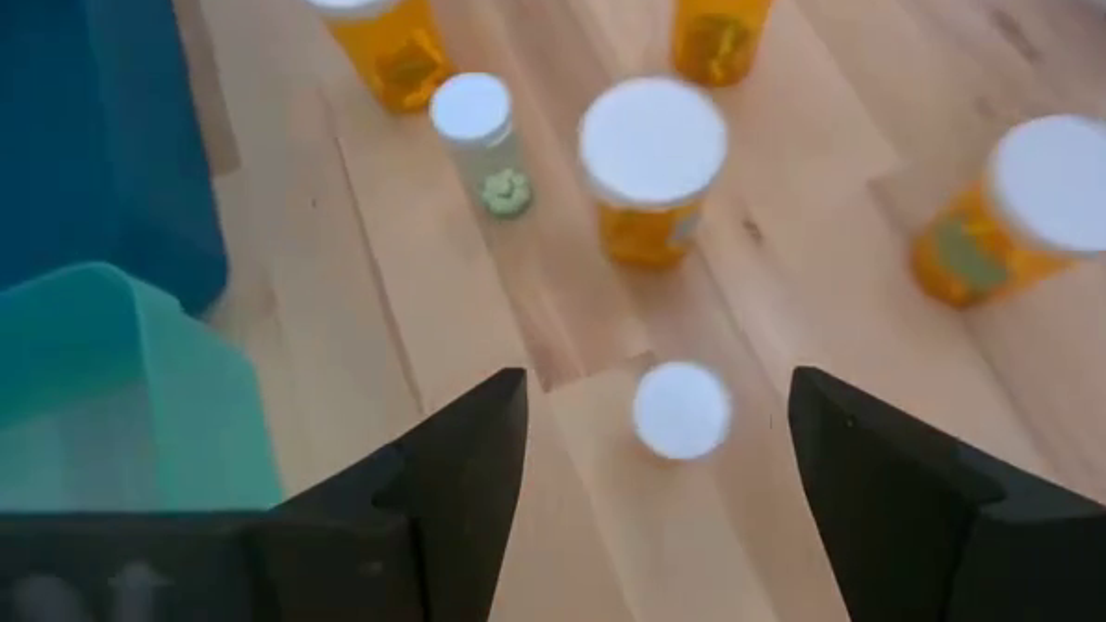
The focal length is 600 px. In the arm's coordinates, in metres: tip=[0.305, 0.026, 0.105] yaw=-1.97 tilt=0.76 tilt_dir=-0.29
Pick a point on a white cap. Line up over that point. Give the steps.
White cap: at (654, 127)
Going straight down, the gripper lands at: (659, 440)
Error right in the image ≈ 0.002 m
Error up in the image ≈ 0.090 m
Image right, in the arm's axes = (cos(yaw), sin(yaw)) = (cos(-1.97), sin(-1.97)) = (-0.389, -0.921)
Image up, in the arm's axes = (-sin(yaw), cos(yaw)) = (0.921, -0.389)
Move = error right × image right + error up × image up = 0.002 × (-0.389, -0.921) + 0.090 × (0.921, -0.389) = (0.082, -0.037) m
Target = tip + move = (0.305, 0.026) + (0.082, -0.037) = (0.387, -0.011) m
Distance to move = √(0.082² + (-0.037)²) = 0.090 m
Lined up already (within 0.02 m)? 0.090 ≥ 0.02, so no
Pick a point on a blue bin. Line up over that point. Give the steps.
Blue bin: at (80, 110)
Going straight down, the gripper lands at: (659, 440)
Error right in the image ≈ -0.270 m
Error up in the image ≈ 0.163 m
Image right, in the arm's axes = (cos(yaw), sin(yaw)) = (cos(-1.97), sin(-1.97)) = (-0.389, -0.921)
Image up, in the arm's axes = (-sin(yaw), cos(yaw)) = (0.921, -0.389)
Move = error right × image right + error up × image up = -0.270 × (-0.389, -0.921) + 0.163 × (0.921, -0.389) = (0.255, 0.185) m
Target = tip + move = (0.305, 0.026) + (0.255, 0.185) = (0.560, 0.211) m
Distance to move = √(0.255² + 0.185²) = 0.315 m
Lined up already (within 0.02 m)? 0.315 ≥ 0.02, so no
